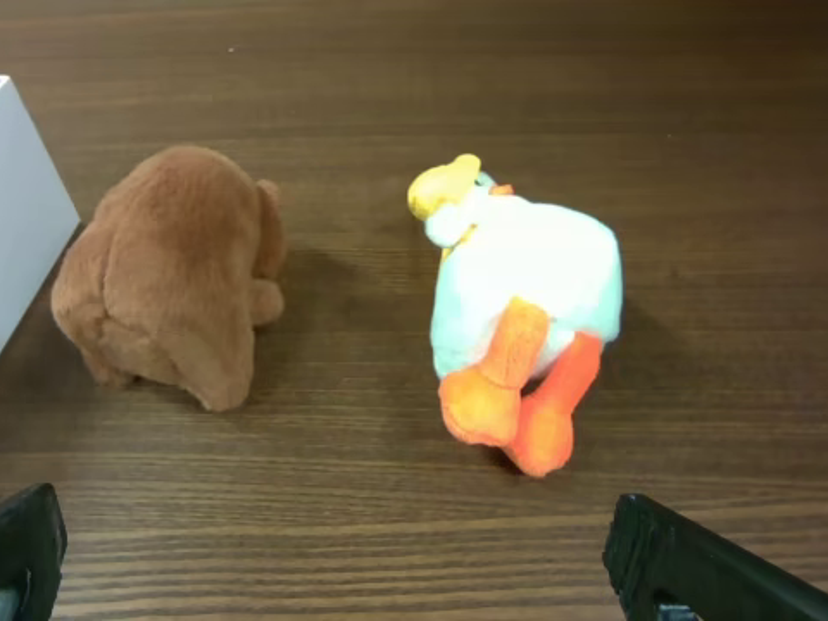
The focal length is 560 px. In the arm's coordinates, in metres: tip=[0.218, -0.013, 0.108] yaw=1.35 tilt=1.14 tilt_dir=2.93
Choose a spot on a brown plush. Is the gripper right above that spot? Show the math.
Brown plush: at (164, 294)
Going straight down, the gripper lands: below the picture
Offset right in the picture ≈ -0.069 m
Offset up in the picture ≈ 0.102 m
Picture right, in the arm's axes = (cos(yaw), sin(yaw)) = (cos(1.35), sin(1.35)) = (0.219, 0.976)
Picture up, in the arm's axes = (-sin(yaw), cos(yaw)) = (-0.976, 0.219)
Move = offset right × picture right + offset up × picture up = -0.069 × (0.219, 0.976) + 0.102 × (-0.976, 0.219) = (-0.115, -0.045) m
Goal = tip + move = (0.218, -0.013) + (-0.115, -0.045) = (0.103, -0.058) m
Length of the move = √((-0.115)² + (-0.045)²) = 0.123 m
Lined up (within 0.02 m)? 0.123 ≥ 0.02, so no
